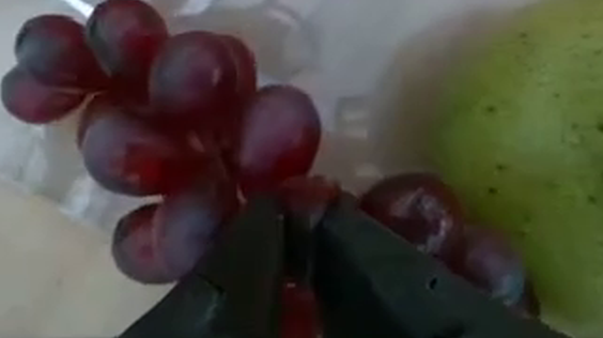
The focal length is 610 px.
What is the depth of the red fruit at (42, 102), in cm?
14.0
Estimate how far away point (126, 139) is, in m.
0.125
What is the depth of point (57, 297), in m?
0.174
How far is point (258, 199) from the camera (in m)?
0.102
